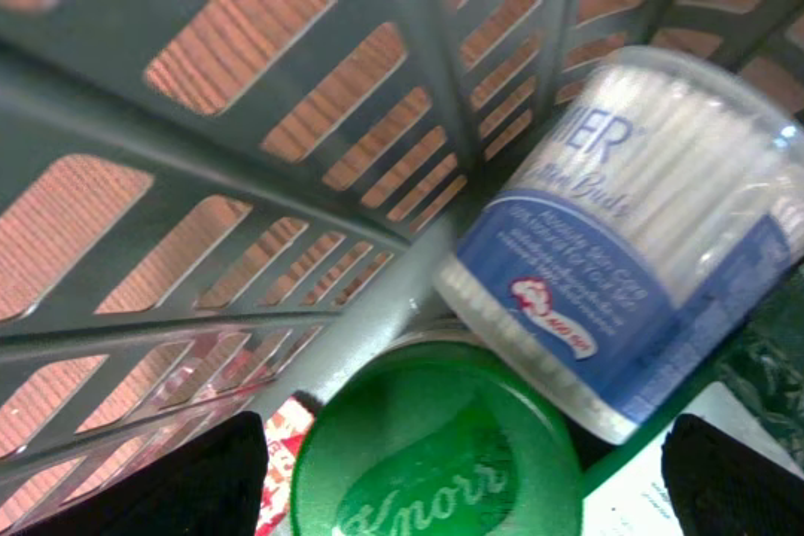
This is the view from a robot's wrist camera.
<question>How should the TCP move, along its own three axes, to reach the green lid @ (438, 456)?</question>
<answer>Left 0.4 centimeters, down 1.1 centimeters and forward 0.6 centimeters.</answer>
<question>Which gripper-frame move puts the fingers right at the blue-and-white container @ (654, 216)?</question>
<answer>Right 4.6 centimeters, up 3.4 centimeters and forward 3.5 centimeters.</answer>
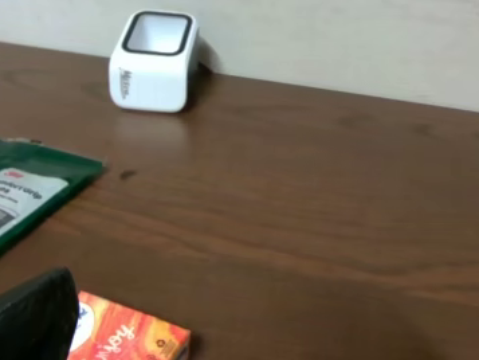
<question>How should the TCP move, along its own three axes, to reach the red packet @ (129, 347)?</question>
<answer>Left 8.3 centimeters, down 11.3 centimeters and forward 8.7 centimeters.</answer>
